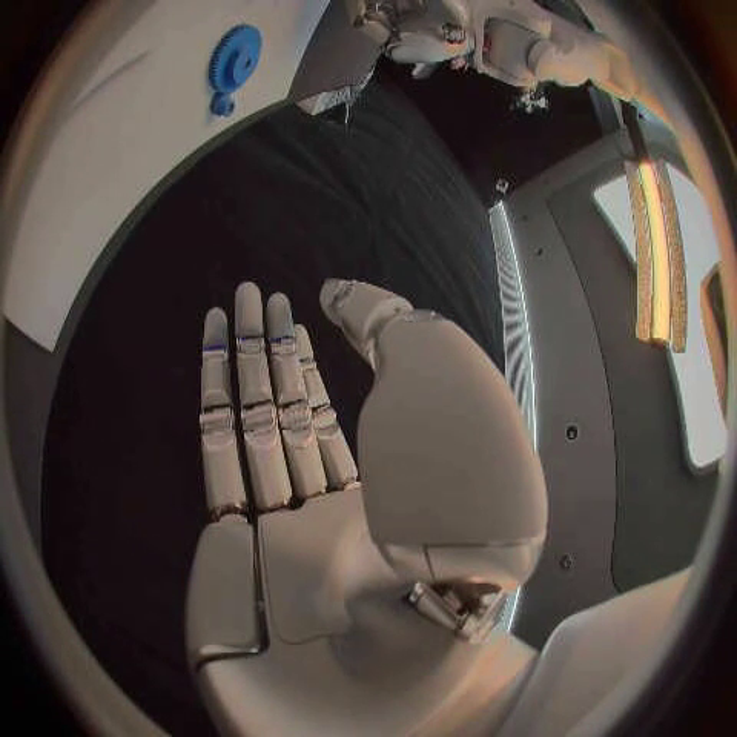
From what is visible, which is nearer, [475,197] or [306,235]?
[306,235]

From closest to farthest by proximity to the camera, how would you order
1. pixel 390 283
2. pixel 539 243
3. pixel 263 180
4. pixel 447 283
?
pixel 263 180 → pixel 390 283 → pixel 447 283 → pixel 539 243

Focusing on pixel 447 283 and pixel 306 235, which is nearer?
pixel 306 235

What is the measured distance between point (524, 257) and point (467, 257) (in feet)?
3.302

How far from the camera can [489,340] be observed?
1498 mm

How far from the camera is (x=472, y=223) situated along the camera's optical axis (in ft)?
5.838

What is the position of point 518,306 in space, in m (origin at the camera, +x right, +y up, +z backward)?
(1.548, 0.495, -1.736)

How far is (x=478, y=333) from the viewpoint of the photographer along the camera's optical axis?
4.504ft

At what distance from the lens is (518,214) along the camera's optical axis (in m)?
1.978

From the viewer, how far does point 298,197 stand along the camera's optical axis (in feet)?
2.165

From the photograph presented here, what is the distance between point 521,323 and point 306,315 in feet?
6.531

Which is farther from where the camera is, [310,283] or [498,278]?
[498,278]

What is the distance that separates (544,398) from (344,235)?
5.581 ft

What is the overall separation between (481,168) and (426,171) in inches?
61.13

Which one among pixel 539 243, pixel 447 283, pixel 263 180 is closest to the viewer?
pixel 263 180

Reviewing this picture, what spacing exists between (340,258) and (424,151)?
1559 mm

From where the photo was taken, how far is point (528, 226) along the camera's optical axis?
179.1 cm

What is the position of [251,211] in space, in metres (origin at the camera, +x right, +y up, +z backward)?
(-0.365, 0.406, -0.546)

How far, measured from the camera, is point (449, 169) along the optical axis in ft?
5.698

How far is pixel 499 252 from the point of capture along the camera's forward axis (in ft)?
6.896

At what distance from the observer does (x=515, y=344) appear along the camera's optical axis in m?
1.652

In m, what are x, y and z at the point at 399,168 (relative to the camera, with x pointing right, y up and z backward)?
(0.235, 1.047, -1.122)

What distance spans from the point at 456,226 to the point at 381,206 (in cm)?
93.0
